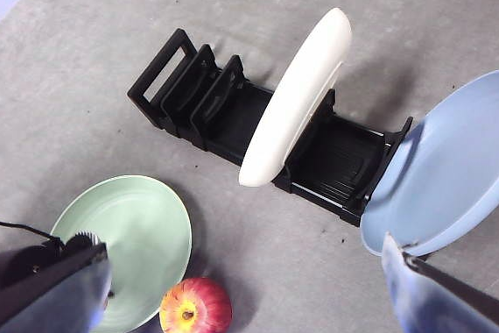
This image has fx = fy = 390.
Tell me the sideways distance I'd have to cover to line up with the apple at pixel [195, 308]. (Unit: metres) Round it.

Left by 0.05 m

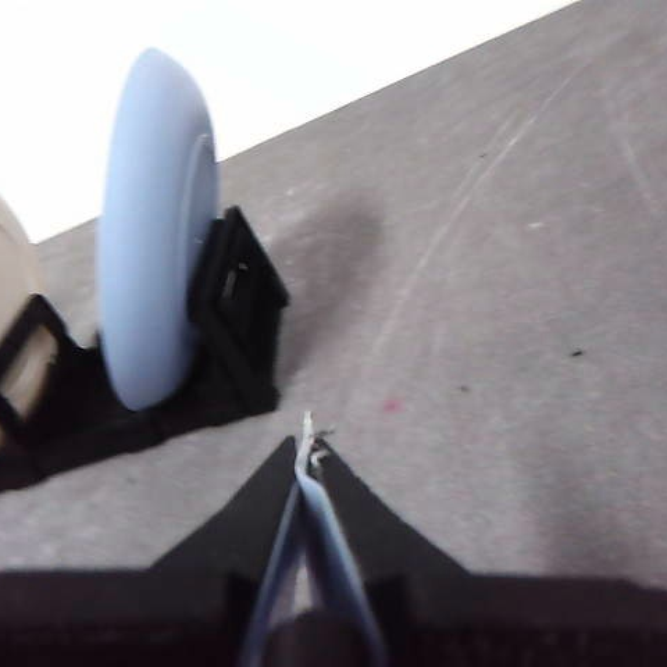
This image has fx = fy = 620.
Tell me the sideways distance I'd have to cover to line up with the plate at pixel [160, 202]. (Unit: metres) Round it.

Left by 0.07 m

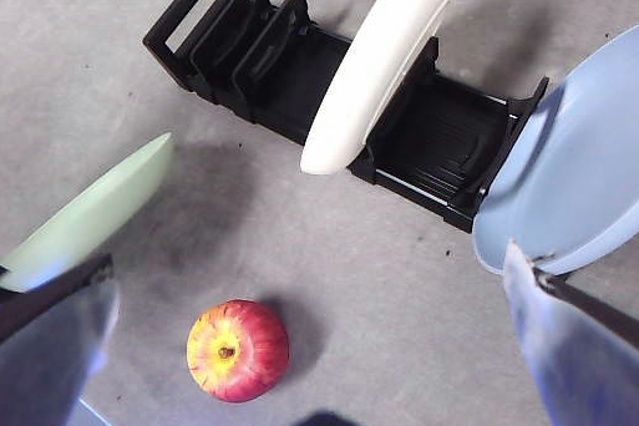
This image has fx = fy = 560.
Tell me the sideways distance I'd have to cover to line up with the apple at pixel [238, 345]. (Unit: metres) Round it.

Left by 0.05 m

